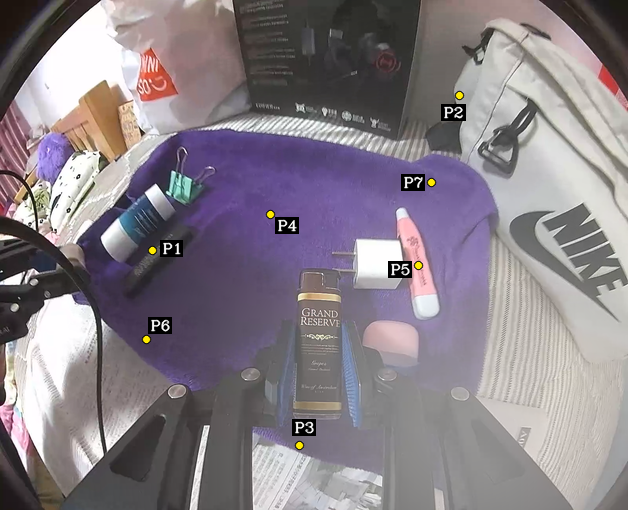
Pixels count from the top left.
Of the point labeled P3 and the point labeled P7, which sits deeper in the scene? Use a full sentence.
Comparing the point labeled P7 and the point labeled P3, the more distant object is the point labeled P7.

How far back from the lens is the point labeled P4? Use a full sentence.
From where the picture was taken, the point labeled P4 is about 193 mm away.

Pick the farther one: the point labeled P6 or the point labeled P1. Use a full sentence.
Of the two, the point labeled P6 and the point labeled P1, the farther is the point labeled P1.

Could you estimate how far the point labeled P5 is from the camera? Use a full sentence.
The camera is separated from the point labeled P5 by 155 mm.

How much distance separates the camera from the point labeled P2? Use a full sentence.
From the lens, the point labeled P2 is about 185 mm away.

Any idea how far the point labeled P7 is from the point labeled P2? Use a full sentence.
Between the point labeled P7 and the point labeled P2, the distance is 140 mm.

